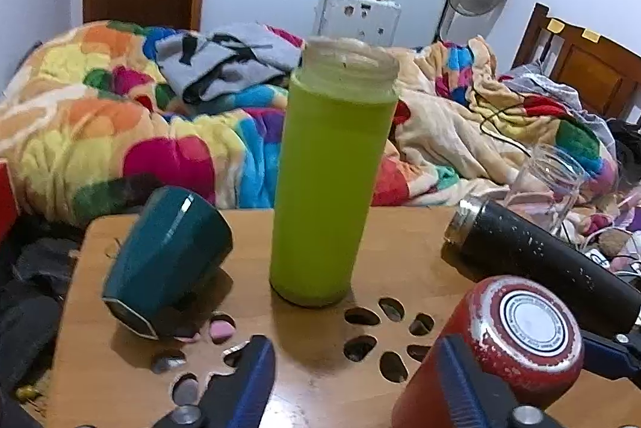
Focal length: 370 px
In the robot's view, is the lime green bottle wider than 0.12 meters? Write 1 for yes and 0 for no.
0
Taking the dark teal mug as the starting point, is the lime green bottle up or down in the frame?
Up.
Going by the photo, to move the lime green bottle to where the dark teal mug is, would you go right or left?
Left.
